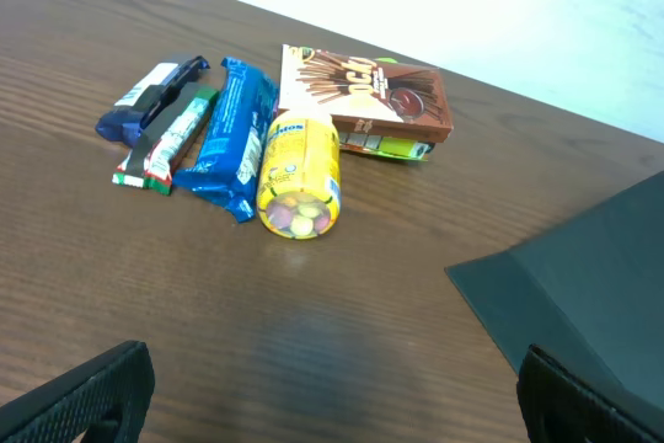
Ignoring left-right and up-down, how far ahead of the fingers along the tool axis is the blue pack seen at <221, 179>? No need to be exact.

approx. 18 cm

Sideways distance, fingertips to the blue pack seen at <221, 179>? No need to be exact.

left: 7 cm

